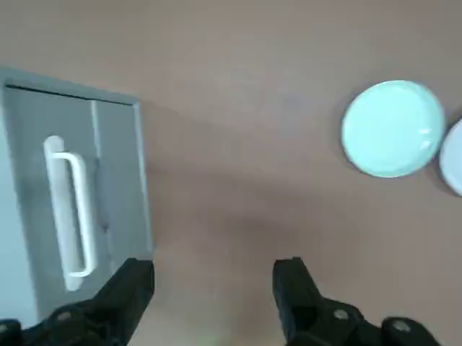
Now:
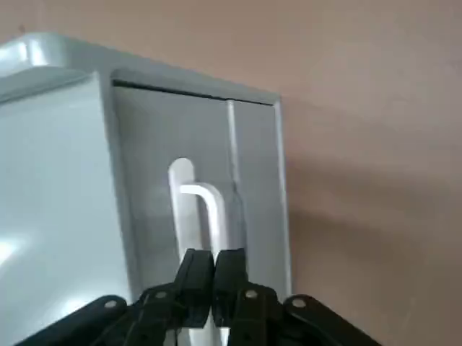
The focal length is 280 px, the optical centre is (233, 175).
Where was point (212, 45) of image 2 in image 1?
[84, 53]
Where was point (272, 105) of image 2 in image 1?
[131, 105]
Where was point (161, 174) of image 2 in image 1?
[38, 146]
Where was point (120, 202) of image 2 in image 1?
[12, 156]
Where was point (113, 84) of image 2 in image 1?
[5, 87]
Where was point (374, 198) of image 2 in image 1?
[203, 174]
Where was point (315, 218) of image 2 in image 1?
[166, 190]
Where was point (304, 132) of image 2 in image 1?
[157, 127]
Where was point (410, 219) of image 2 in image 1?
[224, 187]
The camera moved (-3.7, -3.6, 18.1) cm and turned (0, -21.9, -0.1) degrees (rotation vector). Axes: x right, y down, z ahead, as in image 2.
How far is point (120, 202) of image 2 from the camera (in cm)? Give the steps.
Same point in image 1: (12, 156)
Lens distortion: small
With the camera's turn undone = (12, 156) rotated by (0, 21.9, 0.1) degrees = (151, 159)
Shift in y = 159 - 202 = -43 px
Pixels from centre = 159 - 175 = -16 px
Depth = (focal length * move down - pixels from centre * move ahead) / shift = (280 * (-3.6) - (-16) * 18.1) / (-43) = (-1008 - (-289.6)) / (-43) = -718.4 / (-43) = 16.7 cm
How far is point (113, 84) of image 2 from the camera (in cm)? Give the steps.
Same point in image 1: (5, 87)
Lens distortion: small
With the camera's turn undone = (5, 87) rotated by (0, 21.9, 0.1) degrees = (146, 103)
Shift in x = 146 - 113 = 33 px
Pixels from centre = 146 - 233 = -87 px
Depth = (focal length * move right - pixels from centre * move ahead) / shift = (280 * (-3.7) - (-87) * 18.1) / 33 = (-1036 - (-1574.7)) / 33 = 538.7 / 33 = 16.3 cm
